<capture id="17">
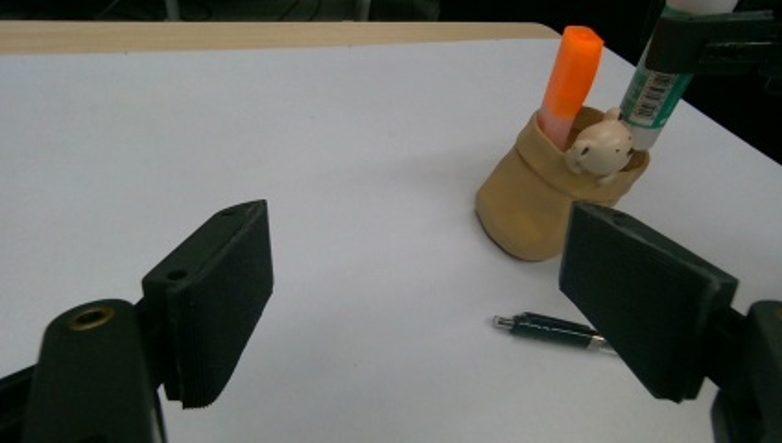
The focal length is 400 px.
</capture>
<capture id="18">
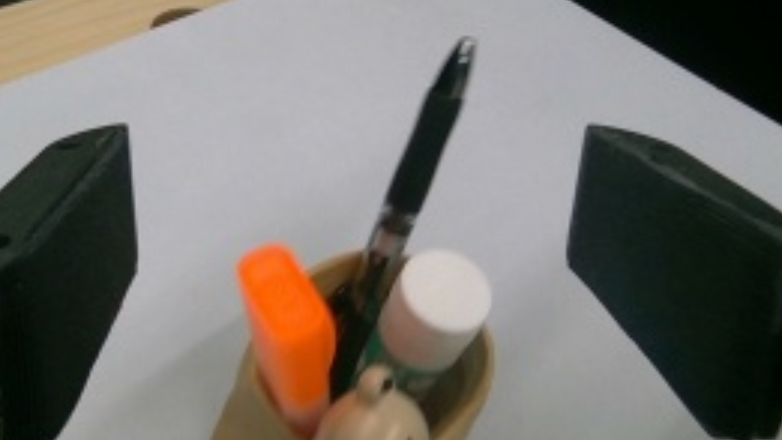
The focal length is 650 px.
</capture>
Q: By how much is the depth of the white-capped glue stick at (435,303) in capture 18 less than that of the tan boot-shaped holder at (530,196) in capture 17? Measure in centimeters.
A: 6.3 centimetres
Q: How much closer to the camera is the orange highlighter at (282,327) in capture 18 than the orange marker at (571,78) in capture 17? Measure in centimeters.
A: 5.4 centimetres
